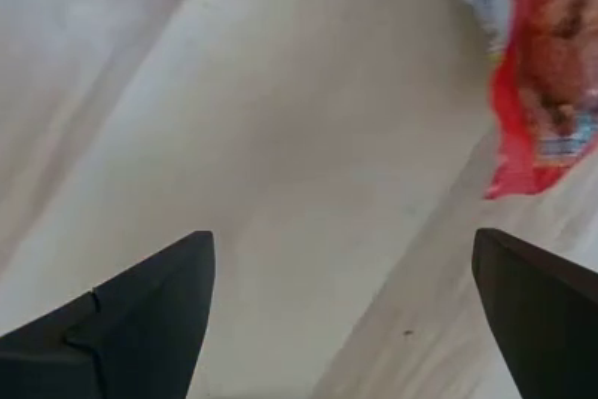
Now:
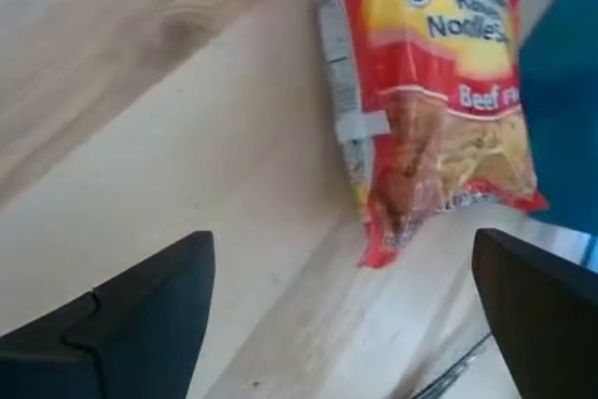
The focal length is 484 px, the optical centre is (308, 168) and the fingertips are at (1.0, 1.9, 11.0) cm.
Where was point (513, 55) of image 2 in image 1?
out of view
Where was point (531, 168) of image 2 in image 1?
out of view
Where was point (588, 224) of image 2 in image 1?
out of view
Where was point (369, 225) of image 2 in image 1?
[501, 132]
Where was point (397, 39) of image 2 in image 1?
out of view
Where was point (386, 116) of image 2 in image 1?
out of view
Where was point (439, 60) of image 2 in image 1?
out of view
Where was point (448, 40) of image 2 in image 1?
out of view
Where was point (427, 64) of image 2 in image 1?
out of view
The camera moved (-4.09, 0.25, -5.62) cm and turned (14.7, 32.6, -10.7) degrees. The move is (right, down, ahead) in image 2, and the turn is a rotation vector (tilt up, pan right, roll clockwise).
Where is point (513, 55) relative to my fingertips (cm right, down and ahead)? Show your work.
Match in image 1: out of view, so can't triangulate
Depth by eye ≈ 21.3 cm
Right of the camera = (x - centre x) × depth / focal length = (513 - 308) × 21.3 / 484 = 9.0 cm
Down from the camera = (y - centre y) × depth / focal length = (55 - 168) × 21.3 / 484 = -5.0 cm
From the fingertips = (right, down, depth) - fingertips = (9.0, -5.0, 21.3) - (1.0, 1.9, 11.0) = (8.0, -6.9, 10.3) cm
If I closed now, would that point be between the fingertips? no
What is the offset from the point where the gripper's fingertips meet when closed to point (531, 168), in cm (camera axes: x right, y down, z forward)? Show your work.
Match in image 1: out of view, so can't triangulate
Depth by eye ≈ 22.2 cm
Right of the camera = (x - centre x) × depth / focal length = (531 - 308) × 22.2 / 484 = 10.2 cm
Down from the camera = (y - centre y) × depth / focal length = (168 - 168) × 22.2 / 484 = 0.0 cm
From the fingertips = (right, down, depth) - fingertips = (10.2, 0.0, 22.2) - (1.0, 1.9, 11.0) = (9.2, -1.9, 11.2) cm
If I closed now, would that point be between the fingertips? no
